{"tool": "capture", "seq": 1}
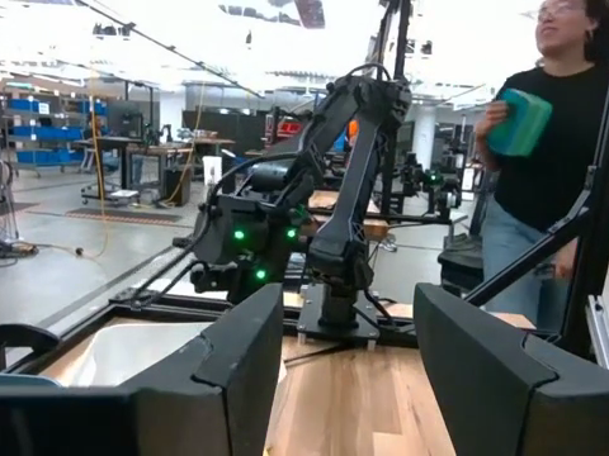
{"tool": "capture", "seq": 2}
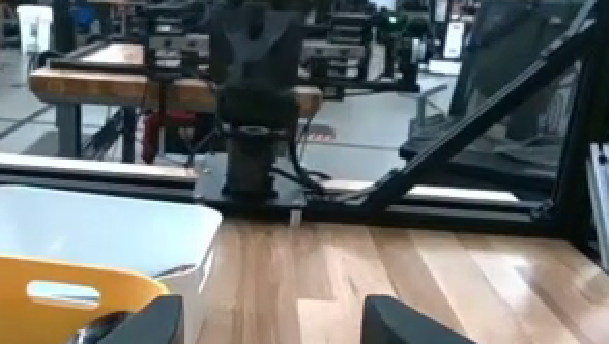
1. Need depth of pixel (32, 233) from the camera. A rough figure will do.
54 cm
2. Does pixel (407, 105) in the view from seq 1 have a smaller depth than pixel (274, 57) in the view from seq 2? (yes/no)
No
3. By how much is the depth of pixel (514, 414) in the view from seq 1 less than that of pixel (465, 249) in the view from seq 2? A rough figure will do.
67 cm
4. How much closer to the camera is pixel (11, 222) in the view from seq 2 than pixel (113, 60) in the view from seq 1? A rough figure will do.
446 cm
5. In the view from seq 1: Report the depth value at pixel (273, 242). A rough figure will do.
49 cm
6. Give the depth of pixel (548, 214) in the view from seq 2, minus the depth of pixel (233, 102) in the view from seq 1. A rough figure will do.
-442 cm
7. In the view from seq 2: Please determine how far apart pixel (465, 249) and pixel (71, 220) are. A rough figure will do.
41 cm
